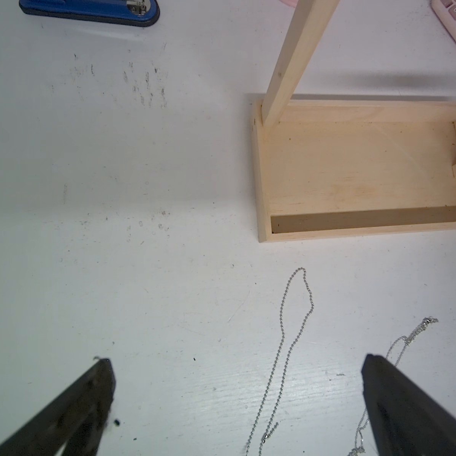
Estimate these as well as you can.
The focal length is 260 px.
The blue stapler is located 38.1 cm from the end effector's fingertips.
